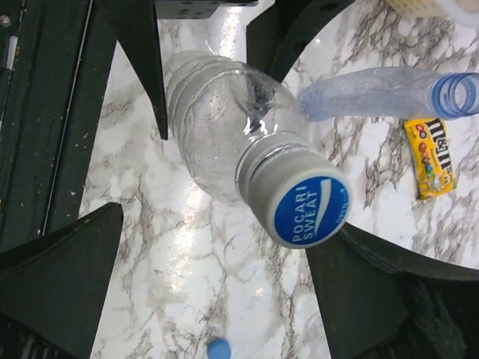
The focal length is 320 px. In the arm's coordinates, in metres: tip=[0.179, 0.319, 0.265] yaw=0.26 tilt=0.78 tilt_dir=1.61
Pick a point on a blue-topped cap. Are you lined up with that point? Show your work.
Blue-topped cap: at (297, 206)
Where the gripper would land, going straight down: (175, 161)
Gap right in the picture ≈ 0.016 m
Gap up in the picture ≈ 0.014 m, after correcting for the viewing angle (in raw pixels, the point is below the landing spot)
Picture right, in the arm's axes = (cos(yaw), sin(yaw)) = (cos(0.26), sin(0.26)) = (0.966, 0.257)
Picture up, in the arm's axes = (-sin(yaw), cos(yaw)) = (-0.257, 0.966)
Move = gap right × picture right + gap up × picture up = 0.016 × (0.966, 0.257) + 0.014 × (-0.257, 0.966) = (0.012, 0.018) m
Goal = tip + move = (0.179, 0.319) + (0.012, 0.018) = (0.191, 0.337) m
Distance to move = √(0.012² + 0.018²) = 0.022 m
Lined up (within 0.02 m)? 0.022 ≥ 0.02, so no
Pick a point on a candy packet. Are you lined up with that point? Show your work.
Candy packet: at (432, 156)
Where the gripper would land, going straight down: (175, 161)
Gap right in the picture ≈ 0.355 m
Gap up in the picture ≈ -0.001 m
Picture right, in the arm's axes = (cos(yaw), sin(yaw)) = (cos(0.26), sin(0.26)) = (0.966, 0.257)
Picture up, in the arm's axes = (-sin(yaw), cos(yaw)) = (-0.257, 0.966)
Move = gap right × picture right + gap up × picture up = 0.355 × (0.966, 0.257) + (-0.001) × (-0.257, 0.966) = (0.343, 0.090) m
Goal = tip + move = (0.179, 0.319) + (0.343, 0.090) = (0.522, 0.409) m
Distance to move = √(0.343² + 0.090²) = 0.355 m
Lined up (within 0.02 m)? 0.355 ≥ 0.02, so no
